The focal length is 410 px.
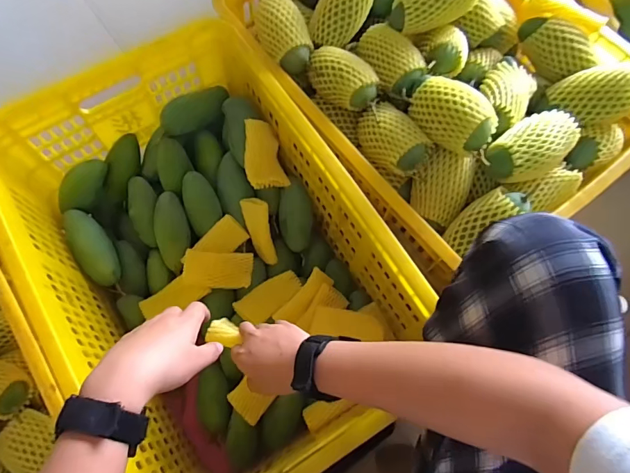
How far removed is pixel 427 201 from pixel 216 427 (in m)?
0.48

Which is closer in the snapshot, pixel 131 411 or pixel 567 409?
pixel 567 409

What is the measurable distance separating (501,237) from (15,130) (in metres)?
0.63

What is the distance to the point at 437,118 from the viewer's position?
1.731 ft

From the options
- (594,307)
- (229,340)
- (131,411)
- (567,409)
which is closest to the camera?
(567,409)

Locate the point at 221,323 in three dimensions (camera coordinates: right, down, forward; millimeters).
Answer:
(-121, 113, 515)

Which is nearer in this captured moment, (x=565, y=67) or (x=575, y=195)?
(x=575, y=195)

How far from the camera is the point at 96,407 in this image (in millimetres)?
263

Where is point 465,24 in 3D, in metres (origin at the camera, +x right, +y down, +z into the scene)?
(0.222, -0.312, 0.632)

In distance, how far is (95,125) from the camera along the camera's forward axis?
2.101 feet

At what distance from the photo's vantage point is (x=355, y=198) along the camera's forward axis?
1.709 ft

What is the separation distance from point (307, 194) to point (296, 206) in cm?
2.8

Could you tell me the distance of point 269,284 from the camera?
658 millimetres

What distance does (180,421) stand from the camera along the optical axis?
661mm

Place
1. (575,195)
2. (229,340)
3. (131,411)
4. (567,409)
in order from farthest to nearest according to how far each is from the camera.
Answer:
(575,195), (229,340), (131,411), (567,409)

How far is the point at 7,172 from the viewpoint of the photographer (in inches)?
22.66

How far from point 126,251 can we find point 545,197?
652mm

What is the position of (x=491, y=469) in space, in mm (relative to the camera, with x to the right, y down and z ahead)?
(148, 196, 334)

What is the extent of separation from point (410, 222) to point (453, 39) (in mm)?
269

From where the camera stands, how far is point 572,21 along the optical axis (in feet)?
1.99

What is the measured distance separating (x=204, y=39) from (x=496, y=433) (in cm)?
61.7

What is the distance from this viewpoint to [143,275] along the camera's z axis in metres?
0.71

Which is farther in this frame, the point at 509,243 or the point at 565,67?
the point at 565,67
